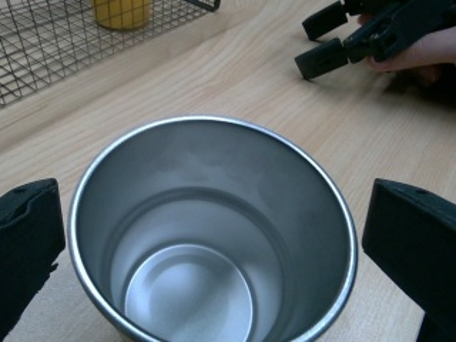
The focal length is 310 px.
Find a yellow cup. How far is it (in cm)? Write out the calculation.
Pixel: (120, 14)
Edges: (94, 14), (148, 14)
Span in the image = 148 - 94 = 54 px
Physical span ≈ 5.5 cm
Depth = focal length * physical span / span in the image = 310 * 5.5 / 54 = 31.6 cm
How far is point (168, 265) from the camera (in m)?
0.15
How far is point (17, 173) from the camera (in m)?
0.19
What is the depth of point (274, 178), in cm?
12.0
